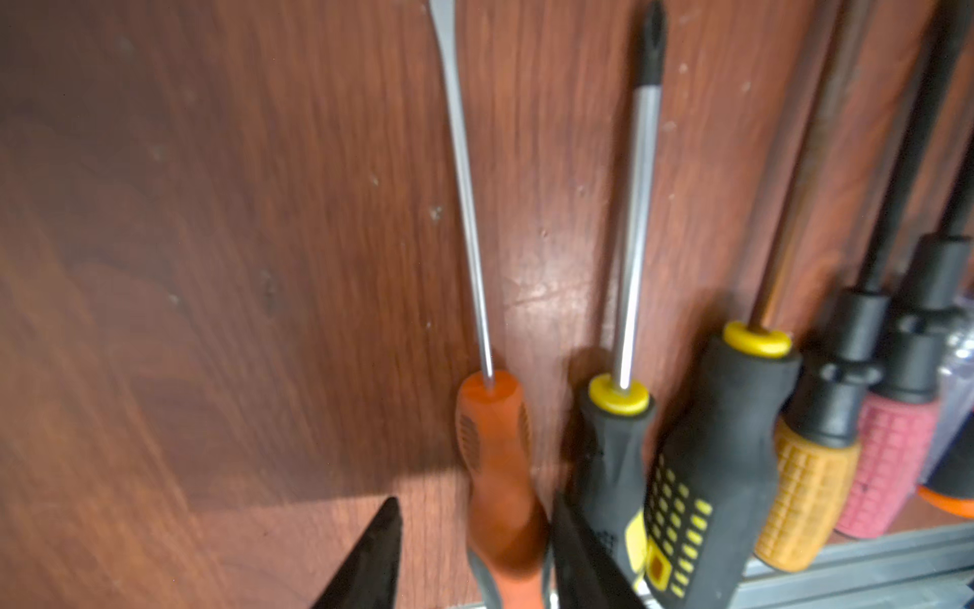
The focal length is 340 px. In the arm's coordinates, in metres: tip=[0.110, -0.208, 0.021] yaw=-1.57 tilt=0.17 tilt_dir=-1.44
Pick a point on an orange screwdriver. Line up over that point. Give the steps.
Orange screwdriver: at (505, 512)
Spot straight below the gripper: (482, 502)
Error right in the image ≈ 0.004 m
Error up in the image ≈ 0.006 m (measured parallel to the ground, though from here the point appears below the landing spot)
Image right, in the arm's axes = (cos(yaw), sin(yaw)) = (cos(-1.57), sin(-1.57)) = (0.001, -1.000)
Image up, in the arm's axes = (-sin(yaw), cos(yaw)) = (1.000, 0.001)
Move = error right × image right + error up × image up = 0.004 × (0.001, -1.000) + 0.006 × (1.000, 0.001) = (0.006, -0.004) m
Goal = tip + move = (0.110, -0.208) + (0.006, -0.004) = (0.116, -0.212) m
Length of the move = √(0.006² + (-0.004)²) = 0.007 m
Lined up already (within 0.02 m)? 0.007 < 0.02, so yes
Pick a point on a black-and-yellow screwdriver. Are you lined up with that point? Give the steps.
Black-and-yellow screwdriver: at (617, 409)
Spot straight below the gripper: (482, 502)
Error right in the image ≈ 0.033 m
Error up in the image ≈ 0.029 m
Image right, in the arm's axes = (cos(yaw), sin(yaw)) = (cos(-1.57), sin(-1.57)) = (0.001, -1.000)
Image up, in the arm's axes = (-sin(yaw), cos(yaw)) = (1.000, 0.001)
Move = error right × image right + error up × image up = 0.033 × (0.001, -1.000) + 0.029 × (1.000, 0.001) = (0.029, -0.033) m
Goal = tip + move = (0.110, -0.208) + (0.029, -0.033) = (0.139, -0.241) m
Length of the move = √(0.029² + (-0.033)²) = 0.044 m
Lined up (within 0.02 m)? 0.044 ≥ 0.02, so no
